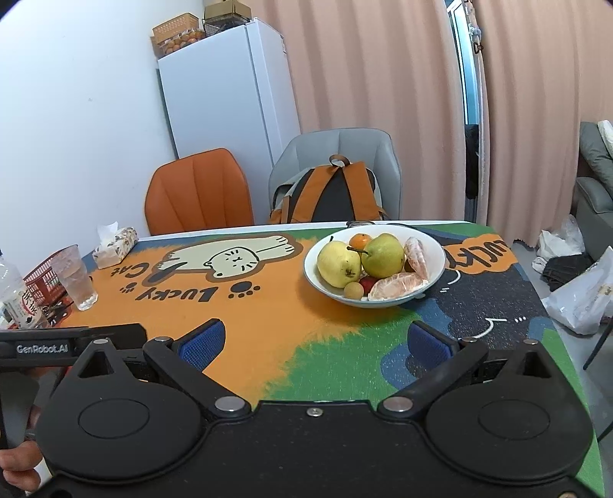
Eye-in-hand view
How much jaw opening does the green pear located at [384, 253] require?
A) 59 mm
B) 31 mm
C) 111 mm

A

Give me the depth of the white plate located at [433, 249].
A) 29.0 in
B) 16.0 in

B

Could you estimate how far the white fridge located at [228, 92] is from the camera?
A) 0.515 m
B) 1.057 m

B

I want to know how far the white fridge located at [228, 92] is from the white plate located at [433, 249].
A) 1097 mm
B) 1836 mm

A

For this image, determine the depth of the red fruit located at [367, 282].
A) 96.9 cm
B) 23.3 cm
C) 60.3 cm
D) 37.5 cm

D

